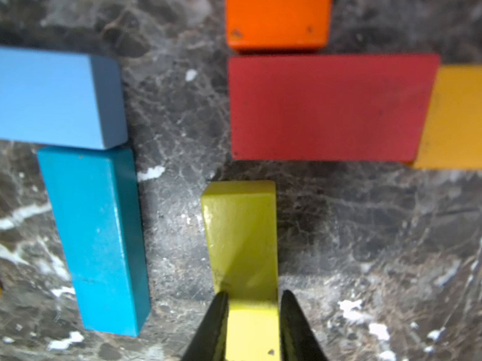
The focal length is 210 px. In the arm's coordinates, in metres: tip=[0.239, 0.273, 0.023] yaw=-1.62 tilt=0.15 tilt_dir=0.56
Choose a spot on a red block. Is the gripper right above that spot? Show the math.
Red block: at (315, 107)
Going straight down, the gripper lands at: (253, 297)
Error right in the picture ≈ 0.019 m
Error up in the picture ≈ 0.076 m
Picture right, in the arm's axes = (cos(yaw), sin(yaw)) = (cos(-1.62), sin(-1.62)) = (-0.049, -0.999)
Picture up, in the arm's axes = (-sin(yaw), cos(yaw)) = (0.999, -0.049)
Move = error right × picture right + error up × picture up = 0.019 × (-0.049, -0.999) + 0.076 × (0.999, -0.049) = (0.075, -0.023) m
Goal = tip + move = (0.239, 0.273) + (0.075, -0.023) = (0.314, 0.250) m
Length of the move = √(0.075² + (-0.023)²) = 0.078 m
Lined up (within 0.02 m)? 0.078 ≥ 0.02, so no
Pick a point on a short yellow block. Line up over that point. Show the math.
Short yellow block: at (237, 204)
Going straight down, the gripper lands at: (253, 297)
Error right in the picture ≈ -0.006 m
Error up in the picture ≈ 0.045 m
Picture right, in the arm's axes = (cos(yaw), sin(yaw)) = (cos(-1.62), sin(-1.62)) = (-0.049, -0.999)
Picture up, in the arm's axes = (-sin(yaw), cos(yaw)) = (0.999, -0.049)
Move = error right × picture right + error up × picture up = -0.006 × (-0.049, -0.999) + 0.045 × (0.999, -0.049) = (0.045, 0.004) m
Goal = tip + move = (0.239, 0.273) + (0.045, 0.004) = (0.284, 0.277) m
Length of the move = √(0.045² + 0.004²) = 0.045 m
Lined up before the move (within 0.02 m)? 0.045 ≥ 0.02, so no
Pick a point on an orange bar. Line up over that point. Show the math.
Orange bar: at (277, 15)
Going straight down, the gripper lands at: (253, 297)
Error right in the picture ≈ 0.006 m
Error up in the picture ≈ 0.099 m
Picture right, in the arm's axes = (cos(yaw), sin(yaw)) = (cos(-1.62), sin(-1.62)) = (-0.049, -0.999)
Picture up, in the arm's axes = (-sin(yaw), cos(yaw)) = (0.999, -0.049)
Move = error right × picture right + error up × picture up = 0.006 × (-0.049, -0.999) + 0.099 × (0.999, -0.049) = (0.099, -0.011) m
Goal = tip + move = (0.239, 0.273) + (0.099, -0.011) = (0.338, 0.262) m
Length of the move = √(0.099² + (-0.011)²) = 0.100 m
Lined up before the move (within 0.02 m)? 0.100 ≥ 0.02, so no
